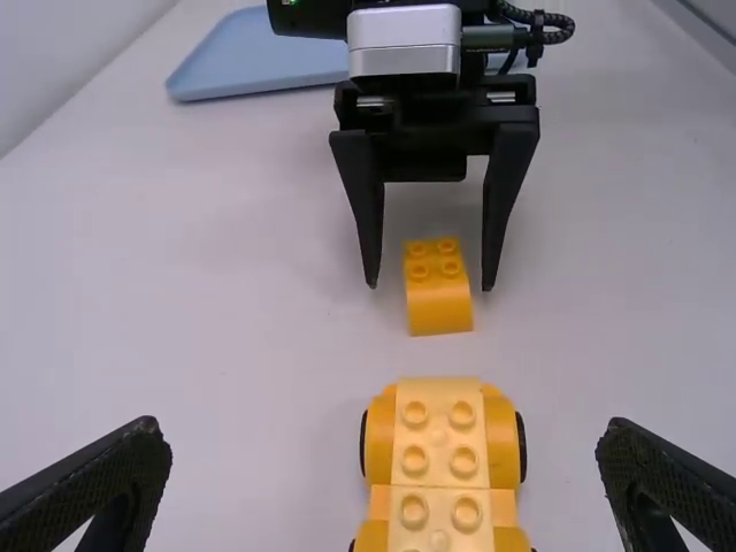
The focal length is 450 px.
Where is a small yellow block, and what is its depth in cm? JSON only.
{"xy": [435, 276], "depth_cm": 22.5}
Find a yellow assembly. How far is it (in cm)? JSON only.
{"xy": [443, 445], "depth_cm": 15.0}
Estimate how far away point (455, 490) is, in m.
0.14
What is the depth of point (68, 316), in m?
0.27
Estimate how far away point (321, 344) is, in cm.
23.4
